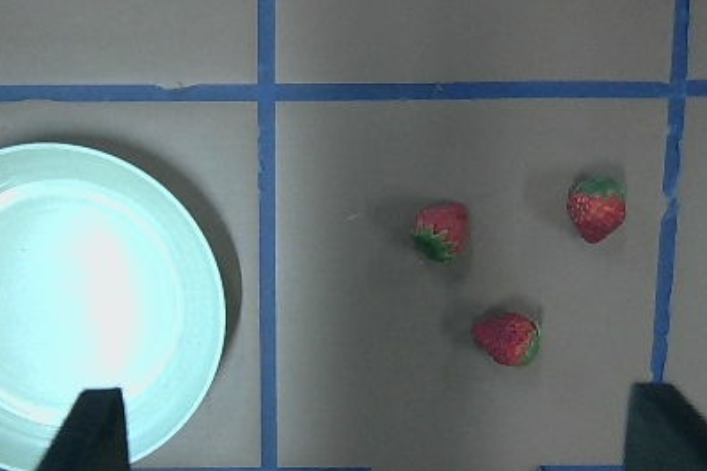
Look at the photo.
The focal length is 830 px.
I need to know whether the strawberry seen at (597,199) is less than 0.4 m from the hand's fingertips. yes
What is the distance that the fingertips are from the plate seen at (48,272)? around 0.372 m
